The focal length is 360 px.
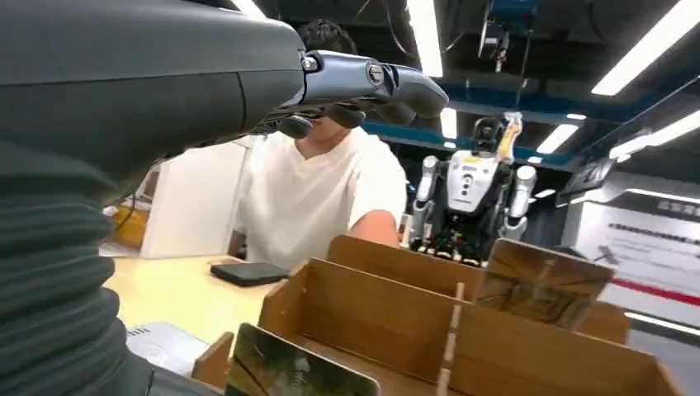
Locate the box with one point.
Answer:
(372, 313)

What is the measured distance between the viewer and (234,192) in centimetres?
72.4

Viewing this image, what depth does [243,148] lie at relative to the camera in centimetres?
71.4
